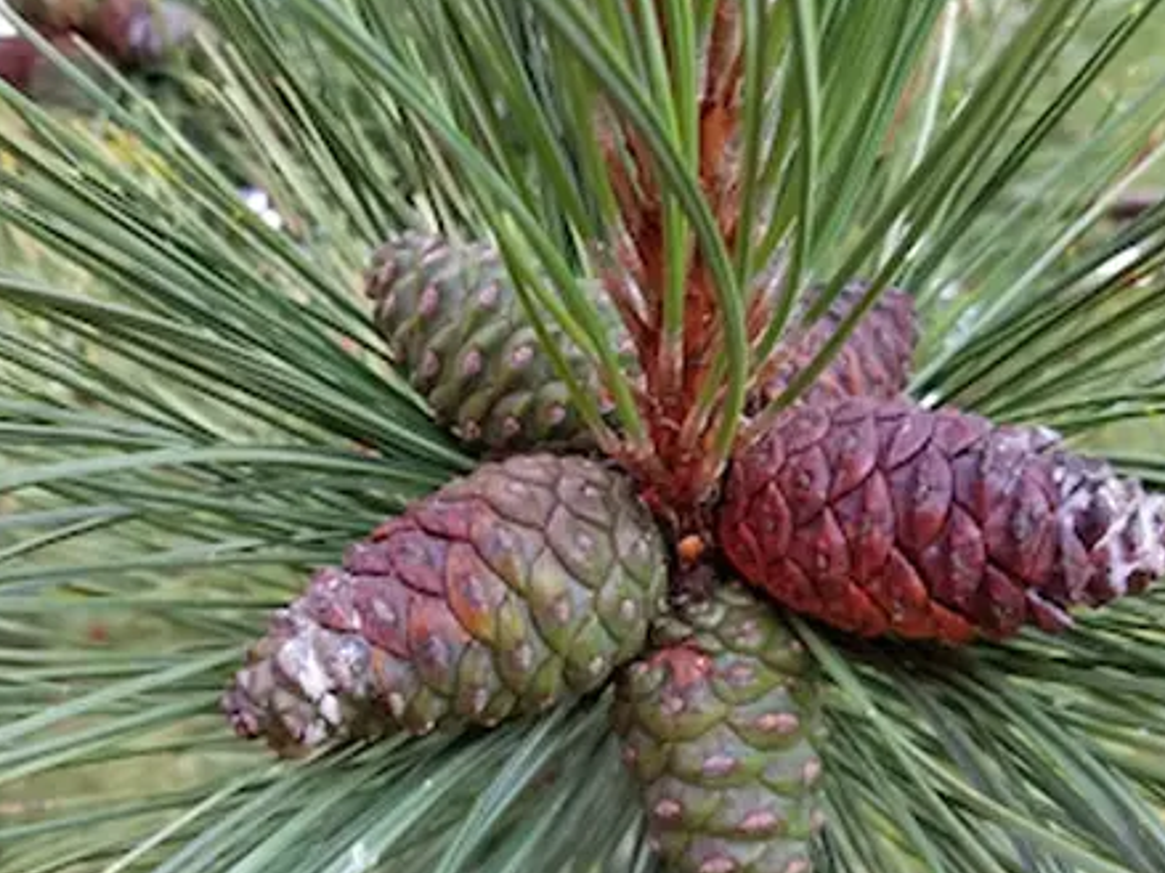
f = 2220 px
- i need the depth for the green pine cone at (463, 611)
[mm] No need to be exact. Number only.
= 381
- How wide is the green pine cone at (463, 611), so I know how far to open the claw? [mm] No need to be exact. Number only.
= 40
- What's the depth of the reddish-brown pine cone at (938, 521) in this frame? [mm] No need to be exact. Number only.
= 381
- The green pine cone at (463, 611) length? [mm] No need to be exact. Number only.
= 81
